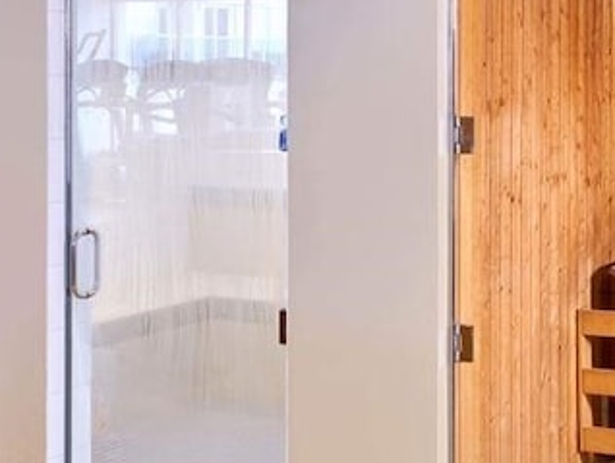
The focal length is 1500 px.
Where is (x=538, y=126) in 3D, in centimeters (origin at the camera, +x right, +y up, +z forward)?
(79, 36, 511)

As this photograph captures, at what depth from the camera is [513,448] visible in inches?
196

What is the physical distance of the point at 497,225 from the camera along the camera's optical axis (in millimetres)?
4825

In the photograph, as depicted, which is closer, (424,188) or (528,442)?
(424,188)

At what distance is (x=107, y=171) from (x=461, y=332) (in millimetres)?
1329

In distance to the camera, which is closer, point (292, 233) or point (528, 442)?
point (292, 233)

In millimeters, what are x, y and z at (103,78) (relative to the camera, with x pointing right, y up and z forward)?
(-636, 477, 4715)

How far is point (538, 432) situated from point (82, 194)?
1.78 m

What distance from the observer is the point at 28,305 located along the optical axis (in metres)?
4.80

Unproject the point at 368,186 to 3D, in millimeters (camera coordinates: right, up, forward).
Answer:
(168, 122, 4124)

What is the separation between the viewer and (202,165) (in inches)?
179

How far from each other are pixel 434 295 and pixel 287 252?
513mm

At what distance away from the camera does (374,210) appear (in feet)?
13.5

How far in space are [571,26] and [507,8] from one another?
1.94 ft

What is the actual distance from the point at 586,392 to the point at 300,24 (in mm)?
2078

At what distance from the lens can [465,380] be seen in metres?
4.09

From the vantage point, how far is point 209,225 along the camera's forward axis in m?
4.54

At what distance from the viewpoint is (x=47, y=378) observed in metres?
4.77

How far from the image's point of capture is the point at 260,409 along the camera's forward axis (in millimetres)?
4485

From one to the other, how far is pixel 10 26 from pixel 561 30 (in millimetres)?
1893
